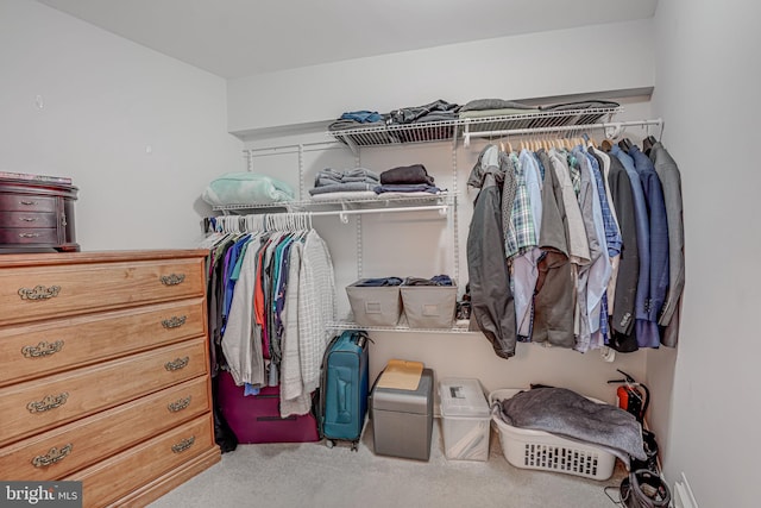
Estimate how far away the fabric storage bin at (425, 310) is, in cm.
158.0
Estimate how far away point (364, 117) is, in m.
1.733
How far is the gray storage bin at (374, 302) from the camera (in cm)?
164.9
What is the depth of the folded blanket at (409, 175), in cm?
165.4
